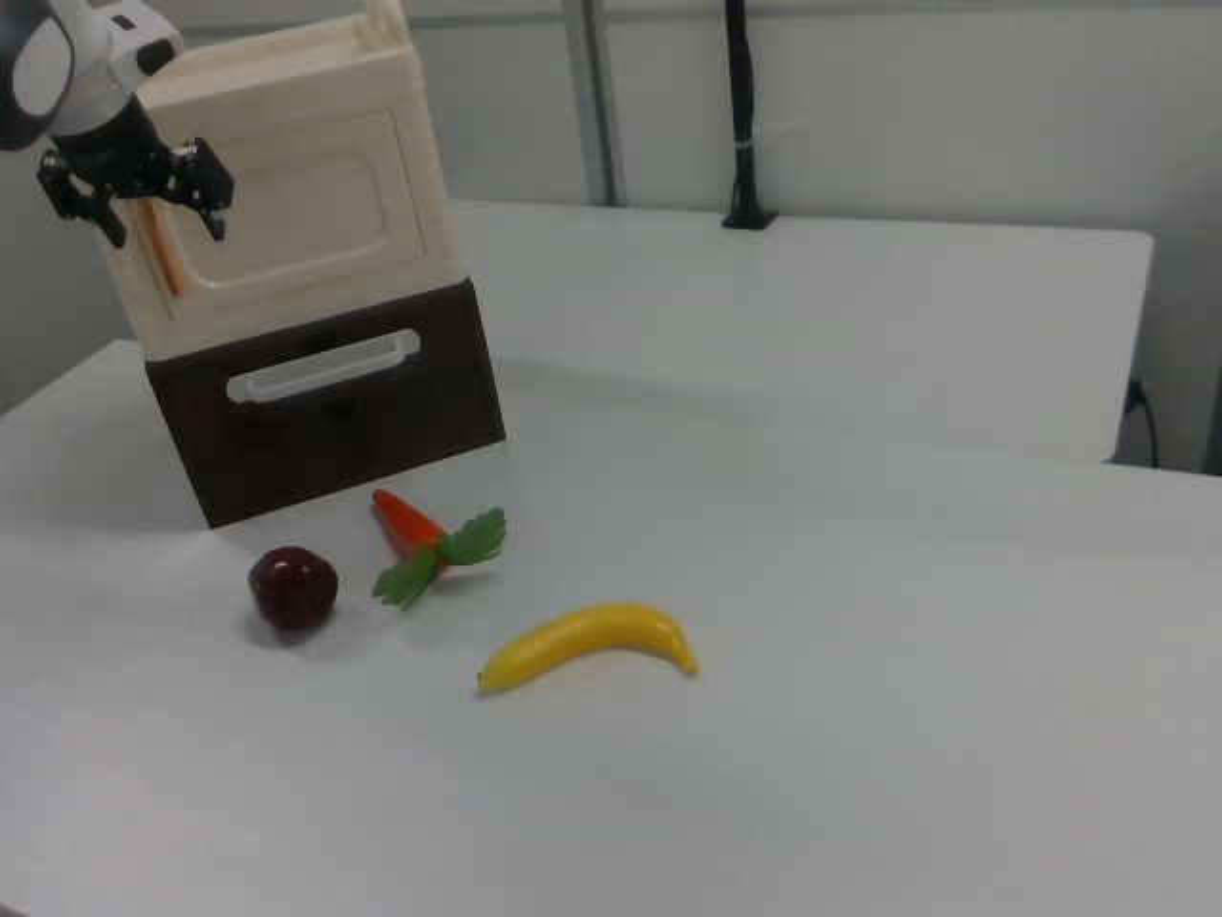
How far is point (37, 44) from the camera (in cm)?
76.7
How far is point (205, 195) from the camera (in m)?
1.010
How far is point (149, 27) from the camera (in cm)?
89.8
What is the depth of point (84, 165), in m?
0.926
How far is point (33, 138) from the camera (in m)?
0.792
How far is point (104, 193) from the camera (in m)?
0.983
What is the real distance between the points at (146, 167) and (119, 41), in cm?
11.3
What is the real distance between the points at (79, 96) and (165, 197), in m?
0.137
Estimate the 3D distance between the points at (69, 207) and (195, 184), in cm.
10.9
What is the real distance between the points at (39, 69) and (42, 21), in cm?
3.1
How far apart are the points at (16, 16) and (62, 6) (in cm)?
6.0
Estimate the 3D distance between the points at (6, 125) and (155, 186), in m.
0.214
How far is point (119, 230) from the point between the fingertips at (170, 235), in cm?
4.5
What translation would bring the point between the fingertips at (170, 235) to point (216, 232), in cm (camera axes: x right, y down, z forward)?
4.8, 0.0, -1.8
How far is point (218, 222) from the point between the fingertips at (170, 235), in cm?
5.7
